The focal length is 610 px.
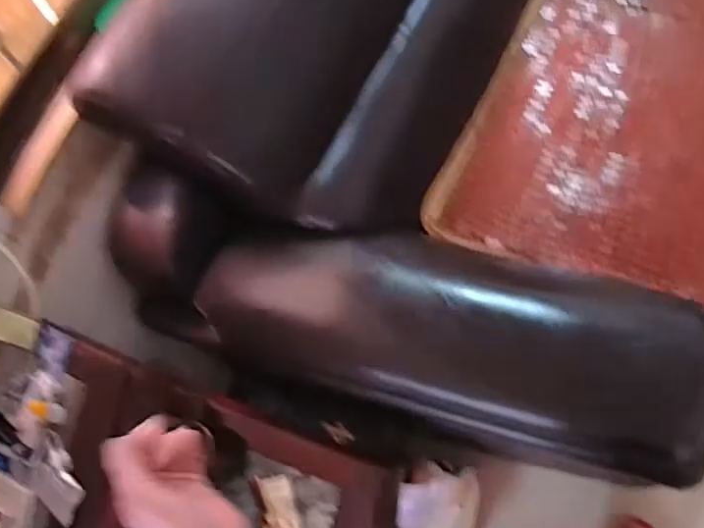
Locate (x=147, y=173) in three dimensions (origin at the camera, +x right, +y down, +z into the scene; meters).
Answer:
(-0.333, -0.142, 0.928)

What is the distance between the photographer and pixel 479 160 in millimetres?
1076

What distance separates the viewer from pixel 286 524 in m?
0.840

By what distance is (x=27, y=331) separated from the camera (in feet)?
2.538

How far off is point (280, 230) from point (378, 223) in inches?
6.11

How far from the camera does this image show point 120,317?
1006 millimetres

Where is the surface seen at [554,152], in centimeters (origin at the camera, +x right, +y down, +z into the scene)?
(38.2, -21.8, 110.5)

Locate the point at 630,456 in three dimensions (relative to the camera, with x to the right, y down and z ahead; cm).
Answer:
(36.6, 26.4, 72.6)

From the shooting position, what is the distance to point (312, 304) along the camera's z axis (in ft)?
2.787

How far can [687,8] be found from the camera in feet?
3.731

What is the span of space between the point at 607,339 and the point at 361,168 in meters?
0.456

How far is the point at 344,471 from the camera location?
85.4cm

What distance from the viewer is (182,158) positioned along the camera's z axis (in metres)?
0.860

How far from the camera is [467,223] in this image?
1020 mm

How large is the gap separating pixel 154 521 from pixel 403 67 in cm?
84.7

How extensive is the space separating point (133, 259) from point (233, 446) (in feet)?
1.098
